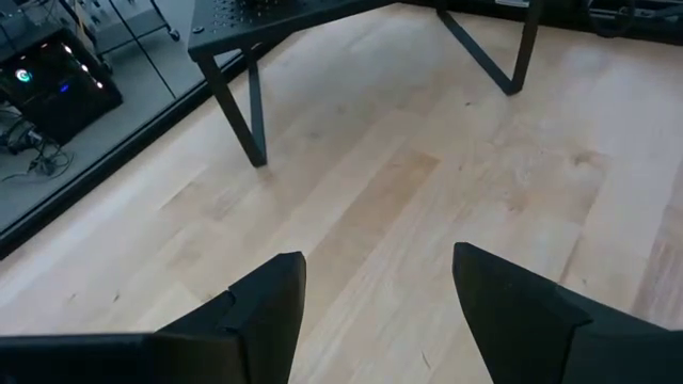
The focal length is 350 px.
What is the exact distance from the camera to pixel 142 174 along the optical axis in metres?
0.44

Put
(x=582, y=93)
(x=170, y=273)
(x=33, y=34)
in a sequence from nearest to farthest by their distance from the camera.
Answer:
(x=170, y=273)
(x=582, y=93)
(x=33, y=34)

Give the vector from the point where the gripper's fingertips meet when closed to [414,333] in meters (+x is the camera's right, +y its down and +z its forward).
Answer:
(0.044, 0.088, 0.157)

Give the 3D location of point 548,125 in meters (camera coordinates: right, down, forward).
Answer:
(0.221, -0.076, 0.372)

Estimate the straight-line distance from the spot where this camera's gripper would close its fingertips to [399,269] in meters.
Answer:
0.20

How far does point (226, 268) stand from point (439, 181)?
22.6 cm

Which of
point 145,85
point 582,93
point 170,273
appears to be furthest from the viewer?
point 145,85

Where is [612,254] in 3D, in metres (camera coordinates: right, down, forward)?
(0.217, 0.048, 0.277)

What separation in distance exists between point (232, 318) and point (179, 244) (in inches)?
13.13

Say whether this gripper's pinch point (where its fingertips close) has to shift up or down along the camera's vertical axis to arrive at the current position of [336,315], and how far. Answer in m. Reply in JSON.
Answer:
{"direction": "down", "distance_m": 0.081}

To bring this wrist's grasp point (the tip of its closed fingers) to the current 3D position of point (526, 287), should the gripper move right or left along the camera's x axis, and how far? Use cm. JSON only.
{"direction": "right", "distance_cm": 2.9}

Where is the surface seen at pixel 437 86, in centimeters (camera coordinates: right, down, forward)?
(11.9, -13.9, 44.3)

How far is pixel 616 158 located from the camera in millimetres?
332

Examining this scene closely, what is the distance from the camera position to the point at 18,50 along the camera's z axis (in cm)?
177.4

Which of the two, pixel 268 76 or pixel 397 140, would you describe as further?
pixel 268 76

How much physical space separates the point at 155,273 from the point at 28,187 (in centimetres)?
216.2

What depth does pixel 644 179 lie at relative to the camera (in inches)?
12.32

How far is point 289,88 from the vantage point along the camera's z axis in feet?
1.63

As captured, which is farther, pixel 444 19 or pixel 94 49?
pixel 94 49

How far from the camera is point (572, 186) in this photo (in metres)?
0.32

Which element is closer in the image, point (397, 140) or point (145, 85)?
point (397, 140)

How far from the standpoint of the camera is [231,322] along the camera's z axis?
0.201 feet

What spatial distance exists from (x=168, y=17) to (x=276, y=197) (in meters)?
3.17

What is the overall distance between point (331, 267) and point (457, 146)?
7.47 inches

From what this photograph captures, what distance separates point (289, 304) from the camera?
8.6cm

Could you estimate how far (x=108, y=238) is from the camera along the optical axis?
0.38 meters

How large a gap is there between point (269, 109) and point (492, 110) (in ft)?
0.94
